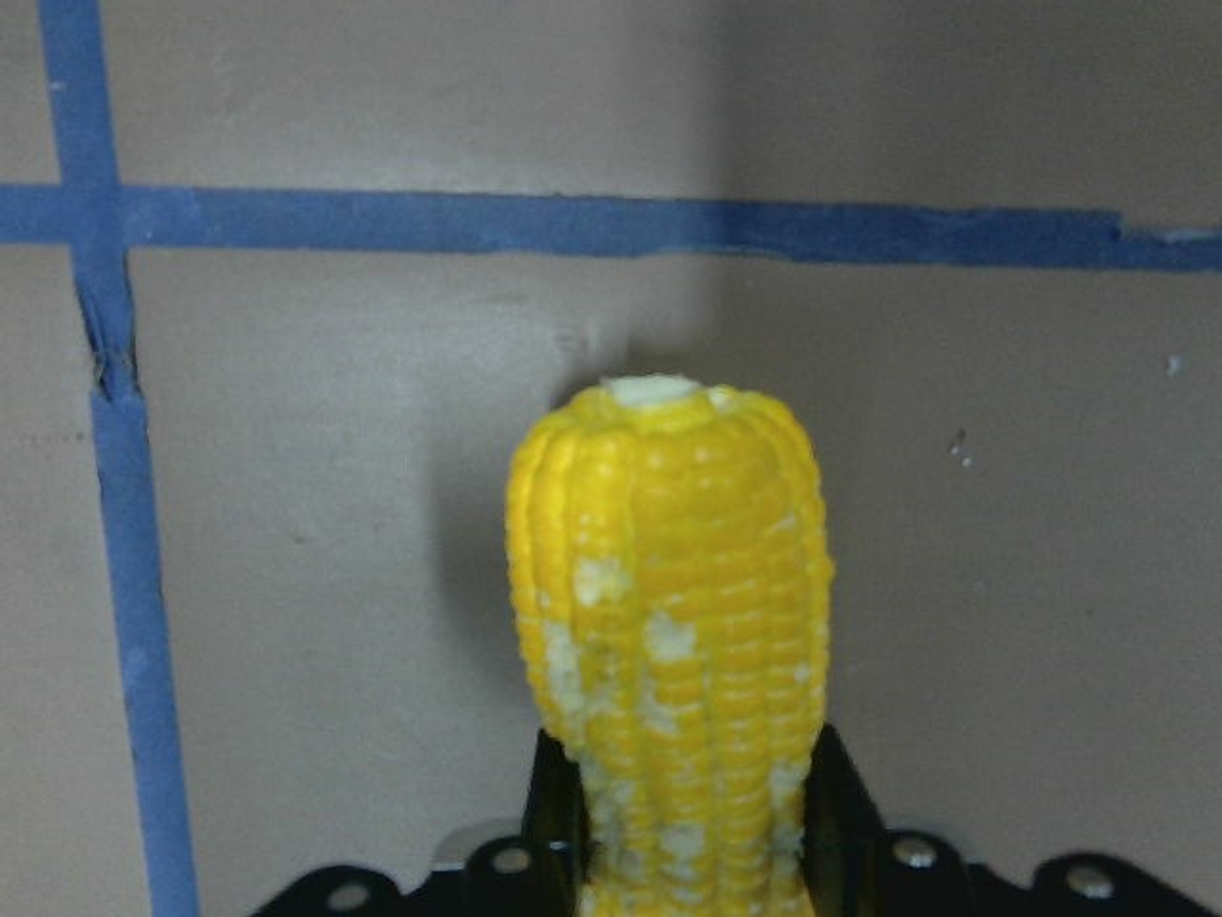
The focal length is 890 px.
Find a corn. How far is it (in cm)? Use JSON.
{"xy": [673, 568], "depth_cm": 11.6}
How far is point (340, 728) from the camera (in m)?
0.177
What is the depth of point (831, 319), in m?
0.157
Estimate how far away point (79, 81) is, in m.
0.145
